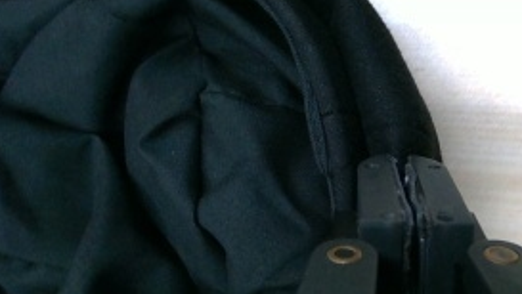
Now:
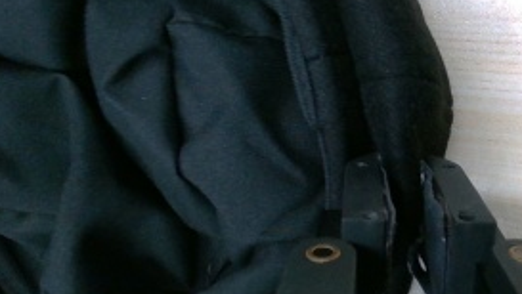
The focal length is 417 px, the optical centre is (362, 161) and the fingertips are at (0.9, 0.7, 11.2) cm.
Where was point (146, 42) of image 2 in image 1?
[180, 108]
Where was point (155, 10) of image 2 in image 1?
[191, 82]
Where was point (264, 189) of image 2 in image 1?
[272, 237]
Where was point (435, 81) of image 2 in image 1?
[427, 133]
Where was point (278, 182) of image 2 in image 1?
[285, 230]
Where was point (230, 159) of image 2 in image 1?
[244, 208]
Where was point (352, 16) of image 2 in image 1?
[362, 80]
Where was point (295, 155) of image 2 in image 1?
[302, 206]
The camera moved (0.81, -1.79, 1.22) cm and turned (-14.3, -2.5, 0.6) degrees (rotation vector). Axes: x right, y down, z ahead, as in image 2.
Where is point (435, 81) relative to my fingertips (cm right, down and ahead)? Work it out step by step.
In image 1: (427, 133)
Lens distortion: small
Without the rotation = (427, 133) rotated by (14.3, 2.5, -0.6) degrees = (449, 23)
Disparity in y = 23 - 81 = -58 px
Pixels from centre = 23 - 161 = -138 px
Depth = (focal length * move down - pixels from centre * move ahead) / disparity = (417 * (-1.79) - (-138) * 1.22) / (-58) = (-746.43 - (-168.36)) / (-58) = -578.07 / (-58) = 10.0 cm
Right of the camera = (x - centre x) * depth / focal length = (435 - 362) * 10.0 / 417 = 1.8 cm
Down from the camera = (y - centre y) * depth / focal length = (81 - 161) * 10.0 / 417 = -1.9 cm
Offset = (right, down, depth) - fingertips = (1.8, -1.9, 10.0) - (0.9, 0.7, 11.2) = (0.9, -2.6, -1.2) cm
Between the fingers? no
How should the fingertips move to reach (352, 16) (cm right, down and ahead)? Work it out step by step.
In image 1: (362, 80)
Lens distortion: small
Without the rotation = (362, 80) rotated by (14.3, 2.5, -0.6) degrees = (380, -36)
Disparity in y = -36 - 16 = -52 px
Pixels from centre = -36 - 161 = -197 px
Depth = (focal length * move down - pixels from centre * move ahead) / disparity = (417 * (-1.79) - (-197) * 1.22) / (-52) = (-746.43 - (-240.34)) / (-52) = -506.09 / (-52) = 9.7 cm
Right of the camera = (x - centre x) * depth / focal length = (352 - 362) * 9.7 / 417 = -0.2 cm
Down from the camera = (y - centre y) * depth / focal length = (16 - 161) * 9.7 / 417 = -3.4 cm
Offset = (right, down, depth) - fingertips = (-0.2, -3.4, 9.7) - (0.9, 0.7, 11.2) = (-1.1, -4.1, -1.5) cm
Between the fingers? no
